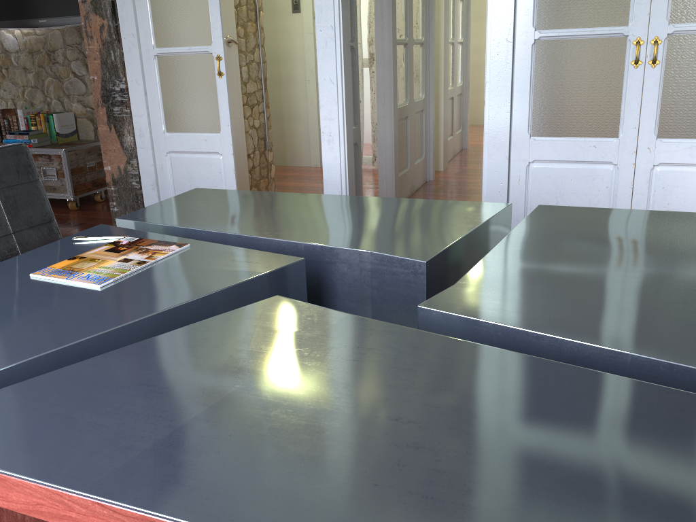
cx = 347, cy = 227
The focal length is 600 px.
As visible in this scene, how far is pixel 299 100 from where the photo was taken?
19.9 feet

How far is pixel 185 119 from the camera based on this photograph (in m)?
3.28

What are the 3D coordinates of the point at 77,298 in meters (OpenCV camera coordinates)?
(-0.56, 0.15, 1.26)

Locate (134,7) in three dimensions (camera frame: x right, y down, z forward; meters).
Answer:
(-1.13, -1.16, 3.19)

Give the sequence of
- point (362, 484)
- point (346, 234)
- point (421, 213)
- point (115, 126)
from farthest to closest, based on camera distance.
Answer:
point (115, 126), point (421, 213), point (346, 234), point (362, 484)

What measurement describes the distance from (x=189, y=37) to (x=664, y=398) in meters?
2.90

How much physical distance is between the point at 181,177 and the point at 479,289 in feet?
8.26

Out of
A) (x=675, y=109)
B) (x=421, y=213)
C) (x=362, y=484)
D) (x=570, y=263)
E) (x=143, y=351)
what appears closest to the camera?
(x=362, y=484)

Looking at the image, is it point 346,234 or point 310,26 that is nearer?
point 346,234

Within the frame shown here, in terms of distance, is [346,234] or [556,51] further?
[556,51]

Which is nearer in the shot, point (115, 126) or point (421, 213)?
point (421, 213)

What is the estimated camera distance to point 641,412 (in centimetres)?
80

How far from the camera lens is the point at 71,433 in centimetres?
80

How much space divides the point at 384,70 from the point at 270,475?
11.7ft

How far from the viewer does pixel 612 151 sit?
2.56 metres

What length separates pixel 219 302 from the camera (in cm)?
128

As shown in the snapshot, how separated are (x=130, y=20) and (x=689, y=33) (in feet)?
8.72

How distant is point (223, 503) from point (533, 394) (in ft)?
1.46

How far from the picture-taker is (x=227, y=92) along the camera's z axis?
313 cm

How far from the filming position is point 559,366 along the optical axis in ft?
3.01

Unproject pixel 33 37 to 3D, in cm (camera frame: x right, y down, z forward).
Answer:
(-262, -158, 501)

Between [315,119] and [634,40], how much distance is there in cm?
391

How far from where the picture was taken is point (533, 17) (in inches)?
99.5
